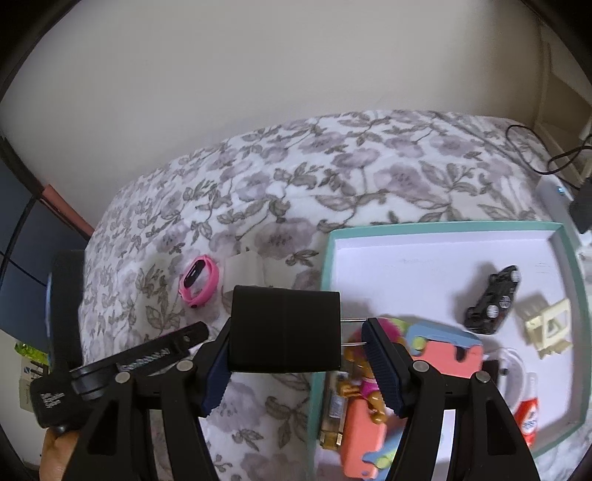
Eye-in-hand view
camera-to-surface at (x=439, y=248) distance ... 196 mm
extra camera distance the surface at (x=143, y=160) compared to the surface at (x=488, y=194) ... 353 mm
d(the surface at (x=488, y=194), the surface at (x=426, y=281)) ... 157 mm
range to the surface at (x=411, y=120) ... 308 mm
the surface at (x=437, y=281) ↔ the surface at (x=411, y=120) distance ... 301 mm
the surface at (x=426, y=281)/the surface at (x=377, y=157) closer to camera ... The surface at (x=426, y=281)
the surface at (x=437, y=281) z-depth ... 183 mm
